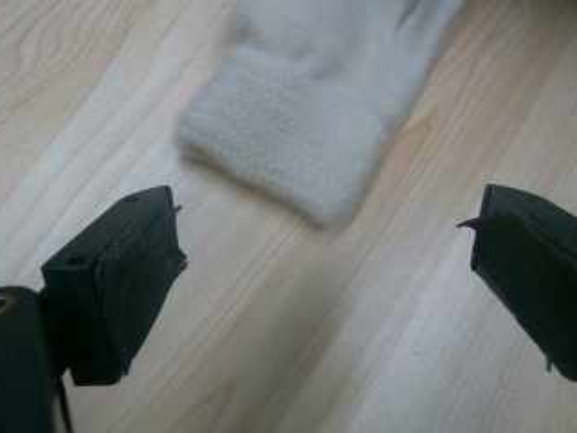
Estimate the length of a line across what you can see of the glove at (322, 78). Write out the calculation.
Real size ≈ 8.2 cm
Edge pixels: (239, 36), (403, 119)
Size in pixels = √((403 - 239)² + (119 - 36)²) = 184 px
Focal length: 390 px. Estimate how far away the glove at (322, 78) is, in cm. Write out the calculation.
Depth = focal length × real size / size in pixels = 390 × 8.2 / 184 = 17.4 cm
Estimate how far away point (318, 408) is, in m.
0.138
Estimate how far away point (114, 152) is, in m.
0.159
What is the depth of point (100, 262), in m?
0.069
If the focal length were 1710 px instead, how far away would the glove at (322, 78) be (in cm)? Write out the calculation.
Depth = focal length × real size / size in pixels = 1710 × 8.2 / 184 = 76.2 cm
